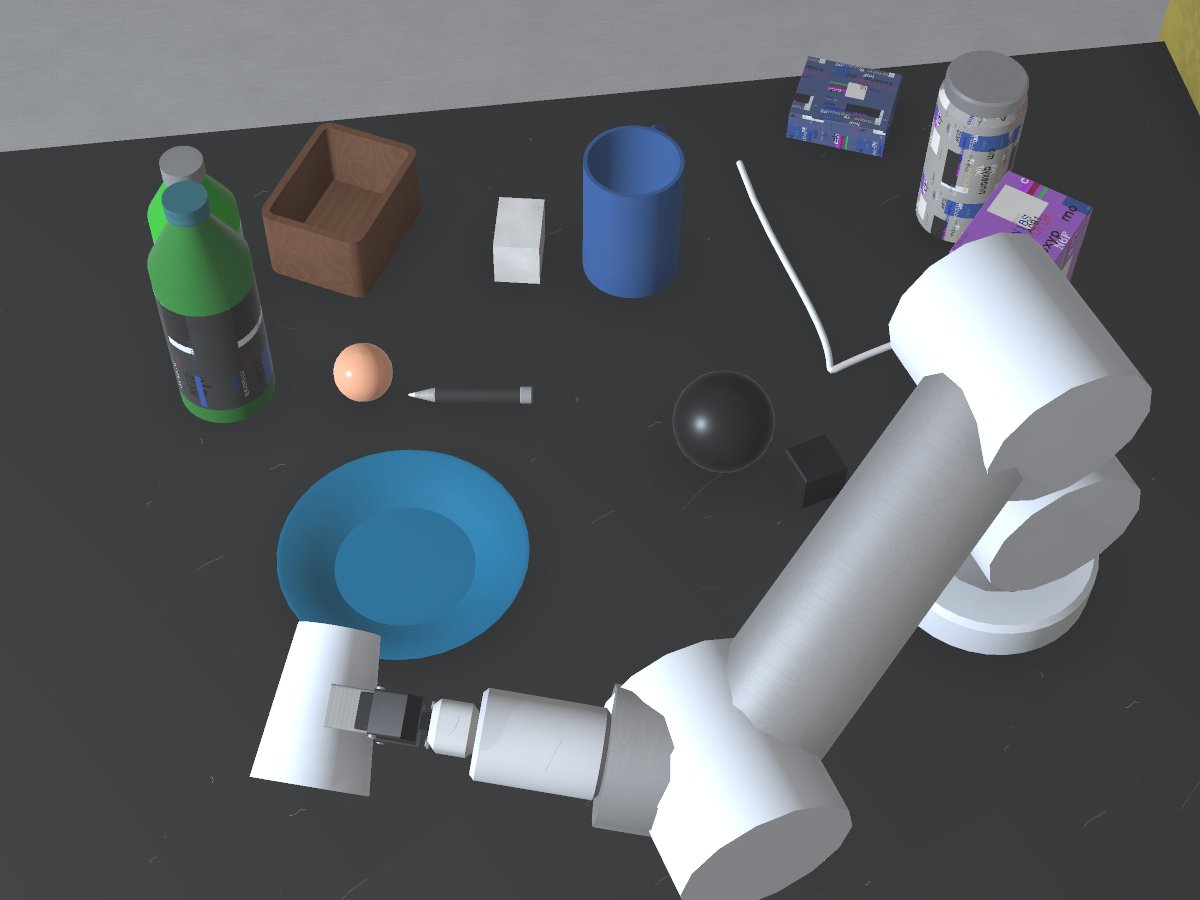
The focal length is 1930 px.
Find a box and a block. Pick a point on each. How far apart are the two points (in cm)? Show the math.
Box: pixel (844, 106), depth ≈ 156.6 cm
Block: pixel (519, 240), depth ≈ 145.8 cm
Offset across the image ≈ 28.5 cm
Depth offset = 156.6 − 145.8 = 10.8 cm
Straight-line distance = √(offset across the image² + depth offset²) = √(28.5² + 10.8²) = 30.5 cm
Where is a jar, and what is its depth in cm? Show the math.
Location: (971, 139)
Edges: (947, 240), (994, 52)
Apparent size = √((994 − 947)² + (240 − 52)²) = 194 px
Real size ≈ 15.3 cm
Depth = focal length × real size / apparent size = 1930 × 15.3 / 194 = 152.2 cm
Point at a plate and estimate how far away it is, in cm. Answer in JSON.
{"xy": [405, 551], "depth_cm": 133.1}
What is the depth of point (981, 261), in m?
1.120
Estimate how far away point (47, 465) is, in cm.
137.7
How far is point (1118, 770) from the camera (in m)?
1.240
